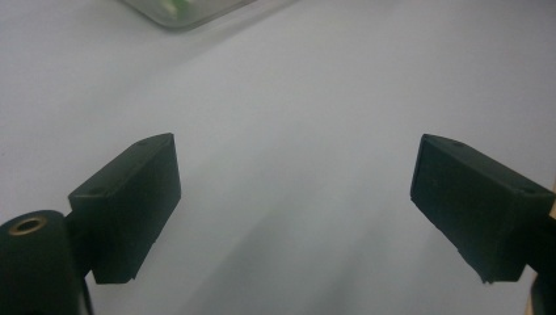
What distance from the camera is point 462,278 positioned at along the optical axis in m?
0.12

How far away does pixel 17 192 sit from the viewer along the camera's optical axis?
0.14 metres

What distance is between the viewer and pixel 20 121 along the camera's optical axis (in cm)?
16.9

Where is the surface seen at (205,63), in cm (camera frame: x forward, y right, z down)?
(20.8, -5.3, -6.9)

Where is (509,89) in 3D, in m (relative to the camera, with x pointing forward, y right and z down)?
(0.195, 0.160, -0.047)

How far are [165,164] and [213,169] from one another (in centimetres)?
6.0

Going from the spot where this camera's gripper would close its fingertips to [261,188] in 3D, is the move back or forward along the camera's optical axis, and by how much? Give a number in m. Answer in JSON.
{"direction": "forward", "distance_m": 0.035}

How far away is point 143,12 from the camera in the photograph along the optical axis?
0.23 meters

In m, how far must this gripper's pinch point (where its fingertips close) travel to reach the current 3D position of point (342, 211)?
0.05

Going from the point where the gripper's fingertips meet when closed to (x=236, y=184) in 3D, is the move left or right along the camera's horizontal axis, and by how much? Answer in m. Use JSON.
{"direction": "left", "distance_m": 0.026}

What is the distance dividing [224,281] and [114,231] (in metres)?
0.06

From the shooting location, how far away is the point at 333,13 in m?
0.26

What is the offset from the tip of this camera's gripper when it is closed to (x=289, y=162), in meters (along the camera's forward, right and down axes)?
(0.046, 0.001, 0.007)

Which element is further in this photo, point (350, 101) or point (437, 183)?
point (350, 101)

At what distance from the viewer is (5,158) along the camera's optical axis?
6.00 inches

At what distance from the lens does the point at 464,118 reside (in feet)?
0.58

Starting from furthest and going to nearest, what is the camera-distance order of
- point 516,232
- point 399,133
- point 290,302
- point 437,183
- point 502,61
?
point 502,61 → point 399,133 → point 290,302 → point 437,183 → point 516,232

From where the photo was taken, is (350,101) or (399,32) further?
(399,32)

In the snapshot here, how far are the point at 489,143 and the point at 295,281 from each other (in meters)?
0.14

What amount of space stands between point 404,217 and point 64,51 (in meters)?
0.26

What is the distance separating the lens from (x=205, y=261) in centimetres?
12.0

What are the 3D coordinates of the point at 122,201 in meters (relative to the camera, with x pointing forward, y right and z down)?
(0.068, -0.037, 0.011)

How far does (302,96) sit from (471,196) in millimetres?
128

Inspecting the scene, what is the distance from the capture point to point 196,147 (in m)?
0.16

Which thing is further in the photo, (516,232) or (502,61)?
(502,61)

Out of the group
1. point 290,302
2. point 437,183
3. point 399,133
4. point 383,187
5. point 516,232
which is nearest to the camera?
point 516,232

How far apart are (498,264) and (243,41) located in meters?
0.21
